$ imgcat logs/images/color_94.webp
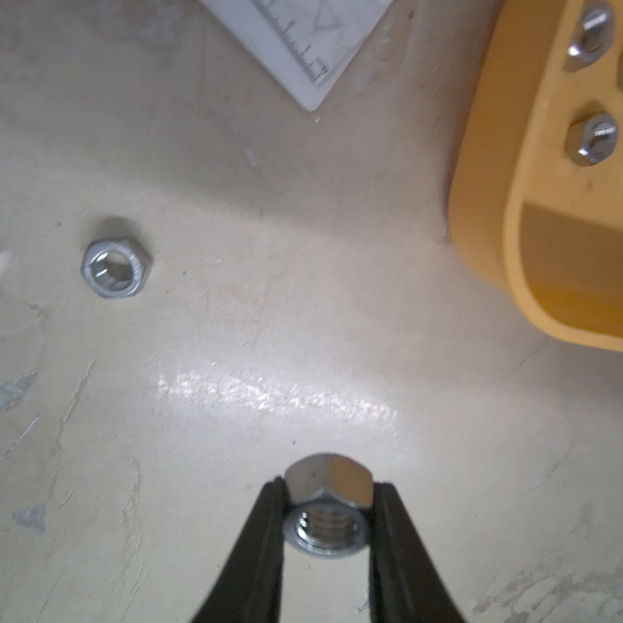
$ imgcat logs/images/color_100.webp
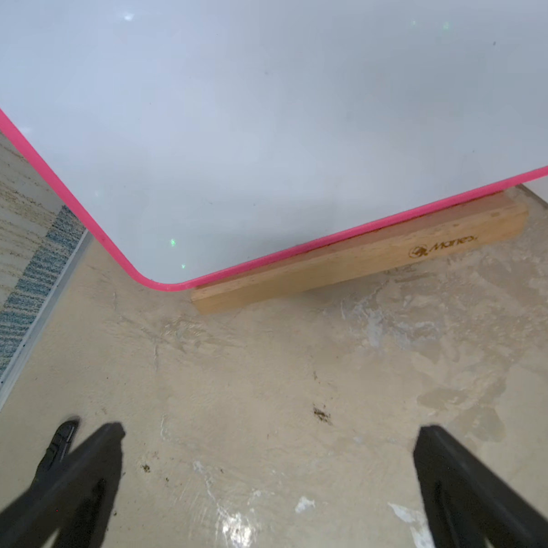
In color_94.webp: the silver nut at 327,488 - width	2 centimeters.
